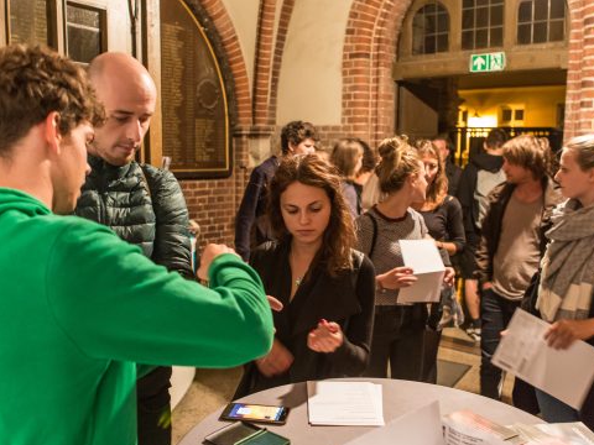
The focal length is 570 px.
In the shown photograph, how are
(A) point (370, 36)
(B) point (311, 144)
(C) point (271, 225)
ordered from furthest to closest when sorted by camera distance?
1. (A) point (370, 36)
2. (B) point (311, 144)
3. (C) point (271, 225)

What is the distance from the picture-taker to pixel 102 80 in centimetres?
185

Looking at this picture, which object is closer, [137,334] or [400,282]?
[137,334]

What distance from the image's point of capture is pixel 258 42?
6196 millimetres

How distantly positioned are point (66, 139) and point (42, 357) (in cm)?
40

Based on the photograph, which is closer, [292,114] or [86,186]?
[86,186]

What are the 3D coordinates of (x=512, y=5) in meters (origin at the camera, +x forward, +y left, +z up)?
(5.38, -2.09, 2.10)

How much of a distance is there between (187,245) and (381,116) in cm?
445

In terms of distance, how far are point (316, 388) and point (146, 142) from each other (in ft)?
6.19

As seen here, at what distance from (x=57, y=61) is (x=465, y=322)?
4.86 meters

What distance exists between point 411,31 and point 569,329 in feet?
15.3

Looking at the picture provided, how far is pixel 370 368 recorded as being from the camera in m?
2.74

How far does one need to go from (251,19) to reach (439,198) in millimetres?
3391

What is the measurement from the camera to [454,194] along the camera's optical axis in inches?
212

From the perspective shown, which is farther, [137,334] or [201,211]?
[201,211]

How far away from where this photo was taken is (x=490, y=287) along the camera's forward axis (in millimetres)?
3236

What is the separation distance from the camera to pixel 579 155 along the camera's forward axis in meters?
2.27

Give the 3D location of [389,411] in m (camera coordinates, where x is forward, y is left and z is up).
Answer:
(1.67, -0.27, -0.55)

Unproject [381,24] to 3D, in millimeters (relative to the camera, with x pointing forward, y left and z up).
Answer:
(5954, -904, 2116)

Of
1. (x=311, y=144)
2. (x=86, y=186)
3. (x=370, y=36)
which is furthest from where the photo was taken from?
(x=370, y=36)

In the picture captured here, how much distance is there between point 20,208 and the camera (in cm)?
96

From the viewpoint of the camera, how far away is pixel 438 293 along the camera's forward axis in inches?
108

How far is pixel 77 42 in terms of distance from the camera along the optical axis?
290cm
